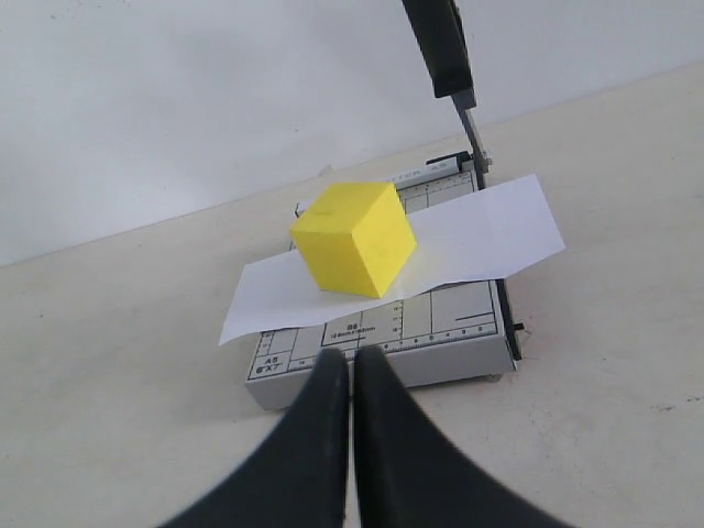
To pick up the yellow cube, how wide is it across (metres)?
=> 0.081
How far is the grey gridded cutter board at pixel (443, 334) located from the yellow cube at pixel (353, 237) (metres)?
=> 0.085
